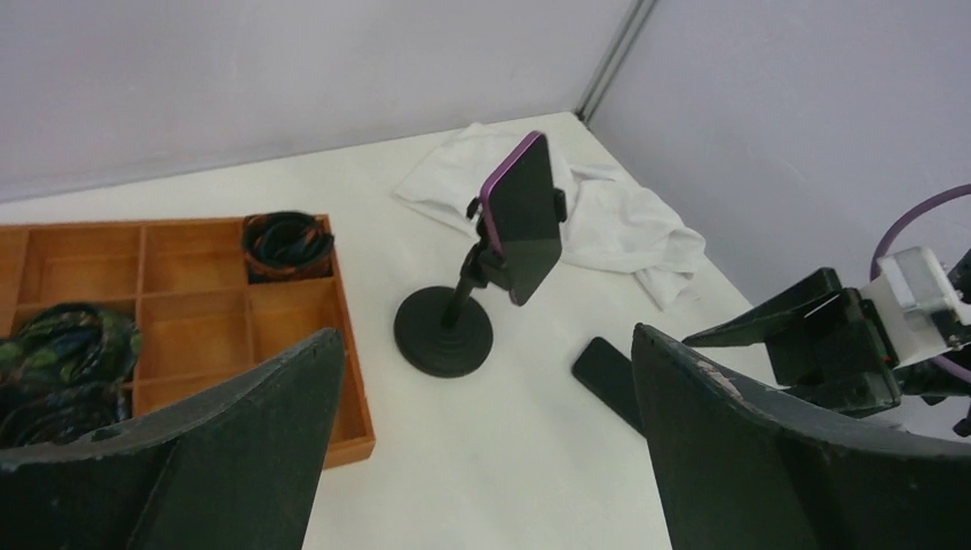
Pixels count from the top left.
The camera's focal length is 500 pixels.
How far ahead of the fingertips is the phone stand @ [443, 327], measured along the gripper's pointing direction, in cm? 22.1
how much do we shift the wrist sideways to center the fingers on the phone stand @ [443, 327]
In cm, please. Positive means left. 5.1
